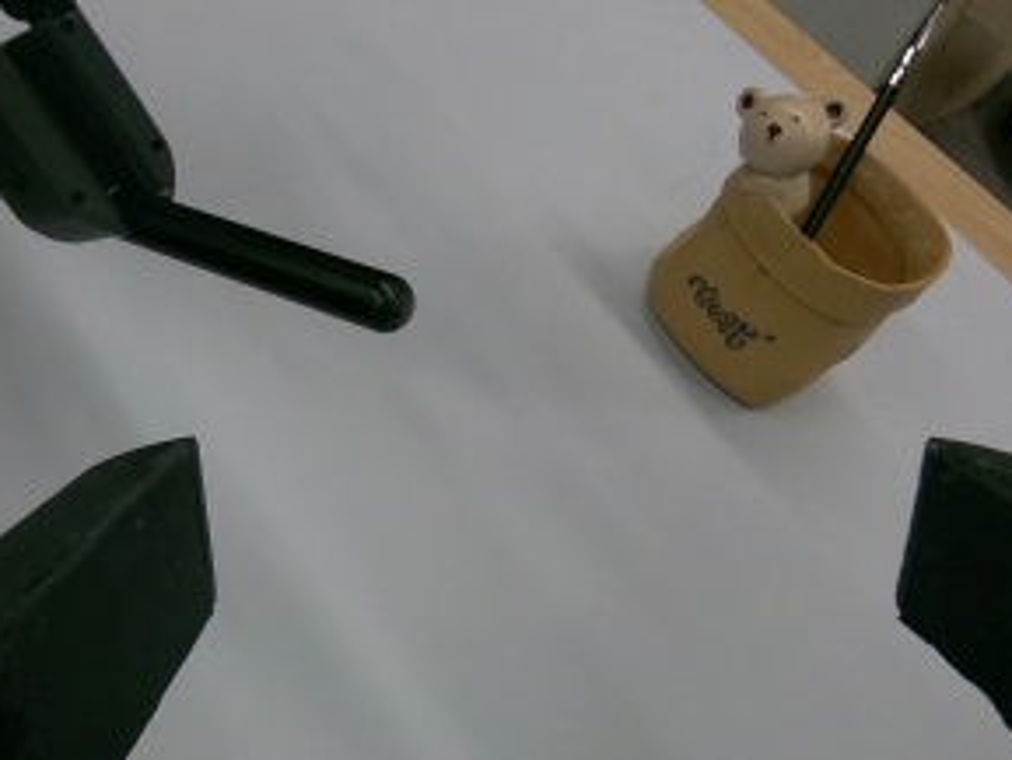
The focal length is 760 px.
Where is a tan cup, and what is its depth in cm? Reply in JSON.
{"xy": [772, 302], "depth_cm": 26.3}
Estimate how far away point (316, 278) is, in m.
0.15
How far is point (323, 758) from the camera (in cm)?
20.4
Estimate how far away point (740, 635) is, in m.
0.25
